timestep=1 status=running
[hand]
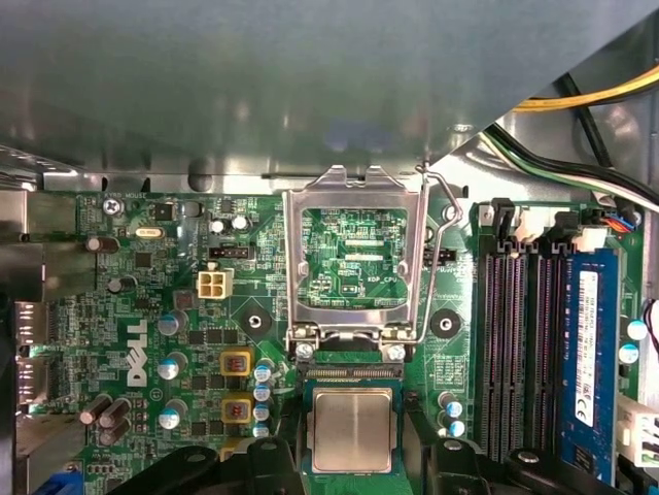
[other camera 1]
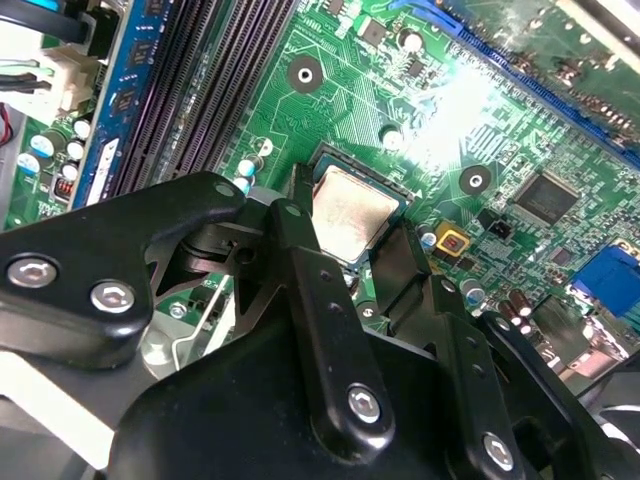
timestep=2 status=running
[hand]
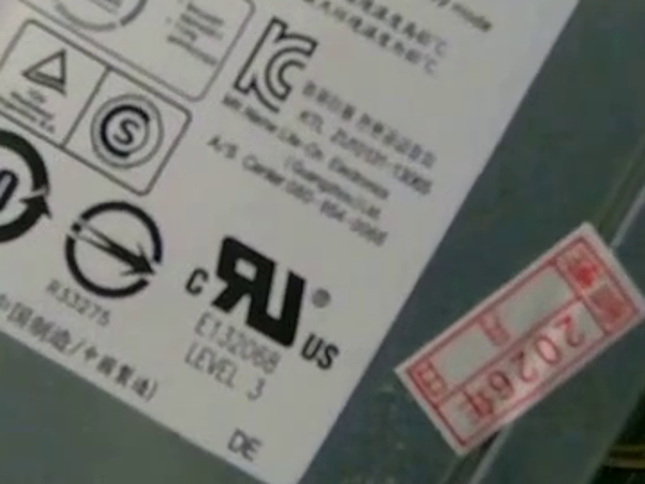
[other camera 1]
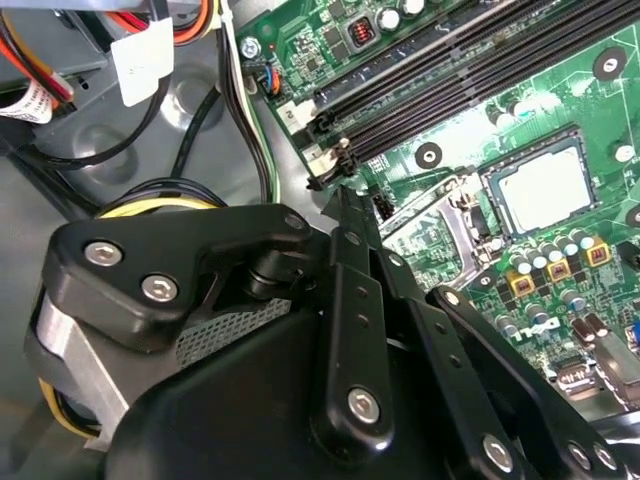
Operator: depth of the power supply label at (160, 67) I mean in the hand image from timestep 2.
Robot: approx. 0.041 meters
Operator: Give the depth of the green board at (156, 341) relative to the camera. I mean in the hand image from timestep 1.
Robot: approx. 0.160 meters
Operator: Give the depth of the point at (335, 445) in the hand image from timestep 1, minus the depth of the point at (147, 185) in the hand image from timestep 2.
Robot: 0.111 meters
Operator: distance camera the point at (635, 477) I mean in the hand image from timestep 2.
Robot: approx. 0.207 meters
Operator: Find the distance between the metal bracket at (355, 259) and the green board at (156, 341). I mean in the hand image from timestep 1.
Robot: approx. 0.085 meters
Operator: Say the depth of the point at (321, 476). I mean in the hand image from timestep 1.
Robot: approx. 0.158 meters
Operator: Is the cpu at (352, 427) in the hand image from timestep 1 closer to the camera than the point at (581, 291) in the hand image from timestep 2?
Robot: no
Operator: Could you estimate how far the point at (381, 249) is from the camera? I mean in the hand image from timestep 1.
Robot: approx. 0.161 meters
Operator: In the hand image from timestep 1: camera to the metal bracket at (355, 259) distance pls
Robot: approx. 0.161 meters
